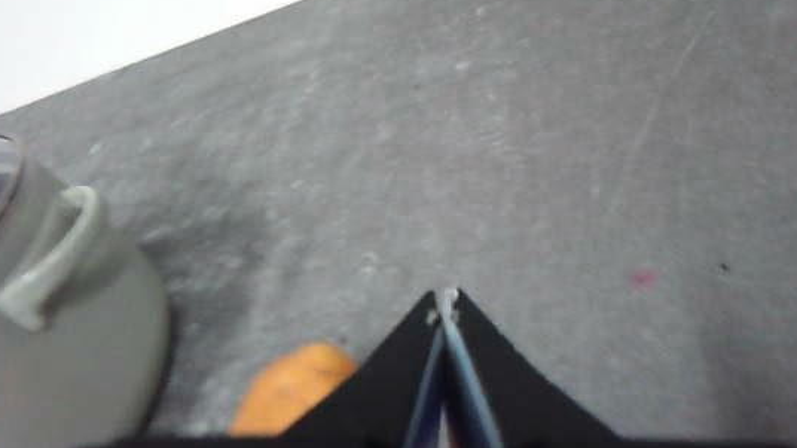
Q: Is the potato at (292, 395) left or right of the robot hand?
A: left
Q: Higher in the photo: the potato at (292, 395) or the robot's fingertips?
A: the robot's fingertips
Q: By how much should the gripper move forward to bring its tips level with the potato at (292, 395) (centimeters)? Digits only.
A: 10.5
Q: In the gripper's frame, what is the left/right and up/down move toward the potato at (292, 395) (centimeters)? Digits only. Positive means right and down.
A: (-6.1, 10.6)
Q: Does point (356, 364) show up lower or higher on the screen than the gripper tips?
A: lower
